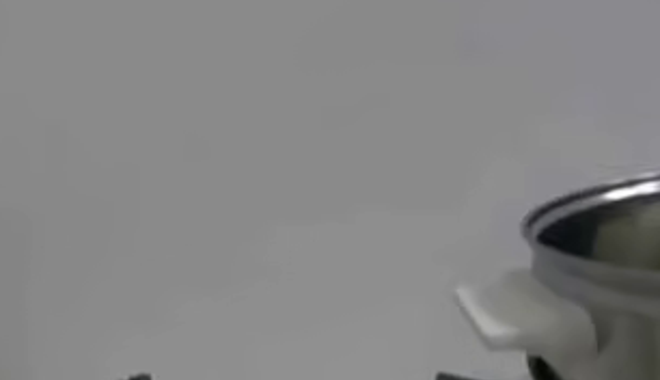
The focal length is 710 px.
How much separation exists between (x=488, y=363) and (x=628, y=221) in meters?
0.29

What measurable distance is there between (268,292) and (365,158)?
0.15 meters

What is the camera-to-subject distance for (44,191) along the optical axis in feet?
2.06

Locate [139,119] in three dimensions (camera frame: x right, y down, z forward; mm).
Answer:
(-172, -63, 629)

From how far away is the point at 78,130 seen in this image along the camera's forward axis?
62.4 cm

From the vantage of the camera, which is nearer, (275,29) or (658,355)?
(658,355)

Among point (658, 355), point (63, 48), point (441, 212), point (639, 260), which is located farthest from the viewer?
point (441, 212)

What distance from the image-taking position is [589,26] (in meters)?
0.66

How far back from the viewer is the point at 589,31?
2.166ft

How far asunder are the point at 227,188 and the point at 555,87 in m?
0.31

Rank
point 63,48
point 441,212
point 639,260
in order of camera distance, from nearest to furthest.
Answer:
point 639,260
point 63,48
point 441,212

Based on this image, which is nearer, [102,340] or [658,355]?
[658,355]

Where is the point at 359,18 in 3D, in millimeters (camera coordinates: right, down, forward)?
(23, -149, 637)

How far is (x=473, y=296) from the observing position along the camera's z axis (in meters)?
0.35

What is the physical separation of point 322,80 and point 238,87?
0.246 ft

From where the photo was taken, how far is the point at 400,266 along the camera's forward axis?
0.67 meters

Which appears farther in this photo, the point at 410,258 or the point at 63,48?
the point at 410,258

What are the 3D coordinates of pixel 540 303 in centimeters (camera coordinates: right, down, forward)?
(9.0, 4.9, 31.8)

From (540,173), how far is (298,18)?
260 millimetres

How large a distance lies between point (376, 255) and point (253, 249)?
11.4 cm

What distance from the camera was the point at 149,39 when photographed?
62.0 cm

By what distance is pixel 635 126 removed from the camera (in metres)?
0.68

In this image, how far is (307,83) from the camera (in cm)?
64.0
